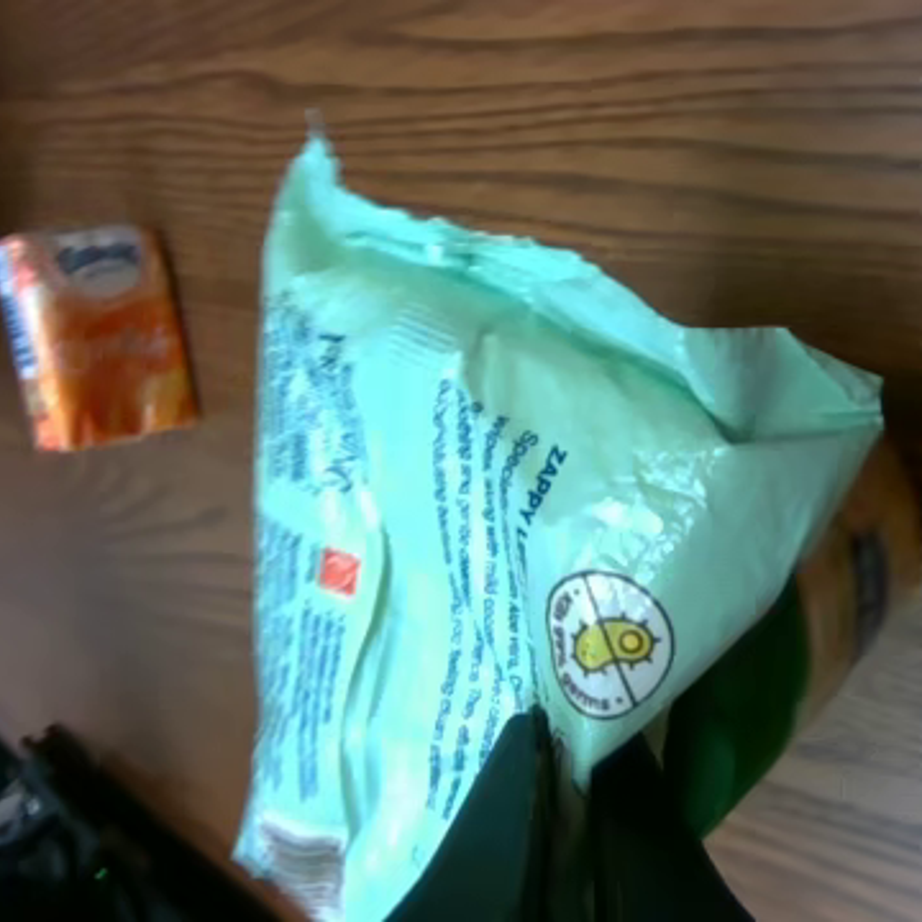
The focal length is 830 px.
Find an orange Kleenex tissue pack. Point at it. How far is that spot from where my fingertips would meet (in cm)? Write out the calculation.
Where the fingertips would meet: pixel (583, 763), depth ≈ 9.5 cm
Orange Kleenex tissue pack: pixel (83, 280), depth ≈ 28.7 cm
Forward = object depth - fingertip depth = 28.7 - 9.5 = 19.2 cm
Right of the fingertips ≈ -17.4 cm
Down from the fingertips ≈ -9.7 cm
Total distance = sqrt(forward^2 + right^2 + down^2) = sqrt(19.2^2 + (-17.4)^2 + (-9.7)^2) = 27.7 cm
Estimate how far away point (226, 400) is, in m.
0.311
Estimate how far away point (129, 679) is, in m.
0.435
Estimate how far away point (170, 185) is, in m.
0.302
